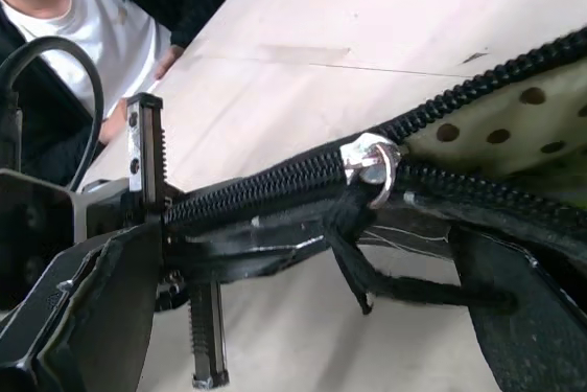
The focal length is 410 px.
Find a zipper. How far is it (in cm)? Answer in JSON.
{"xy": [313, 174], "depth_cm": 8.6}
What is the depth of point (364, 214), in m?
0.078
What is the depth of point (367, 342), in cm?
19.0
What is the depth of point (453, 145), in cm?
7.7
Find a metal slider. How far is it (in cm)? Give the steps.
Location: (371, 156)
Endpoints: (357, 138), (390, 195)
Apparent size = √((390 - 357)² + (195 - 138)²) = 66 px
True size ≈ 1.3 cm
Depth = focal length × true size / apparent size = 410 × 1.3 / 66 = 8.1 cm
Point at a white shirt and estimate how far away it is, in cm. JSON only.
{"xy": [123, 40], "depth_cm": 84.5}
